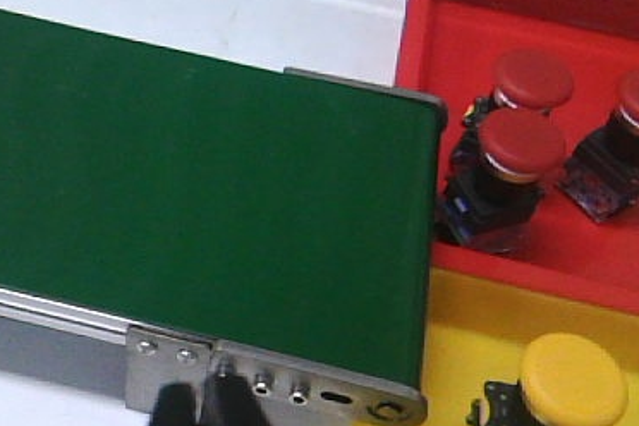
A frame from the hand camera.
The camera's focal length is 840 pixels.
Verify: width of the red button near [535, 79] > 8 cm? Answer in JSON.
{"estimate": false}
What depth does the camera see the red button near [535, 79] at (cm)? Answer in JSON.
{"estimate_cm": 39.7}
